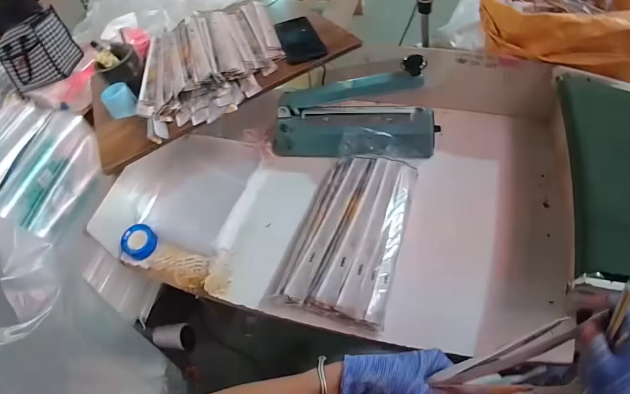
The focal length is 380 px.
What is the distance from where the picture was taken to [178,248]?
66.5 centimetres

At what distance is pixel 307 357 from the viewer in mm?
979

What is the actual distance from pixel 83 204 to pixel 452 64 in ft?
3.336

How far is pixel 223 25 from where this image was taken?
768mm

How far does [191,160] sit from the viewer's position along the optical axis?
76.4cm

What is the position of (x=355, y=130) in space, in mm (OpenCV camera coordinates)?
(77, -122, 693)

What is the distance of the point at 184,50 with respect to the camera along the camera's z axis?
27.20 inches

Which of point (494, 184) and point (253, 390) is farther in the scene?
point (494, 184)

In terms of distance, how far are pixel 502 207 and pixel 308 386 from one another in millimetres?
468

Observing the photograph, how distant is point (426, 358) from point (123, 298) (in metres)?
0.699

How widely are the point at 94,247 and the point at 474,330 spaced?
34.36 inches

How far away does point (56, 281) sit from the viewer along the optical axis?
46.6 cm

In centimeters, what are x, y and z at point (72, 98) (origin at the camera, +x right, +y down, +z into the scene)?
(-79.4, -31.5, 102.1)

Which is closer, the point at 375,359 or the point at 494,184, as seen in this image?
the point at 375,359

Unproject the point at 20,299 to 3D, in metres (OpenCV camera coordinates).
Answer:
(-0.440, 0.177, 0.433)

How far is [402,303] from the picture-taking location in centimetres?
53.6

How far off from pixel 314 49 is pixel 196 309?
0.805 metres

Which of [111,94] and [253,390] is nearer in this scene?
[253,390]

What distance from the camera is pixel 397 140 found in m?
0.685

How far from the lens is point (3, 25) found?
1.500 m

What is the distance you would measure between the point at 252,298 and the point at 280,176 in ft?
0.788
